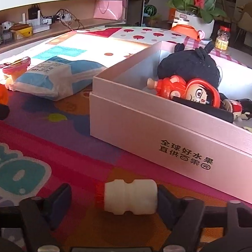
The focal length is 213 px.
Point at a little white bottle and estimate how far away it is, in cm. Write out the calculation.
Pixel: (128, 197)
Opposite edges: (126, 182), (126, 211)
Apparent size = 211 - 182 = 29 px
Physical size ~ 2.0 cm
Distance = focal length * physical size / apparent size = 213 * 2.0 / 29 = 14.7 cm
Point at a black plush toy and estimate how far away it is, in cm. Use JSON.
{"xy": [188, 66], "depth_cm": 25.2}
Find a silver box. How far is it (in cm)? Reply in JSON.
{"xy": [165, 131], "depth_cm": 17.1}
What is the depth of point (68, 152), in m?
0.204
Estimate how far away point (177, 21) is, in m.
0.991
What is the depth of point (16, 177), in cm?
17.5
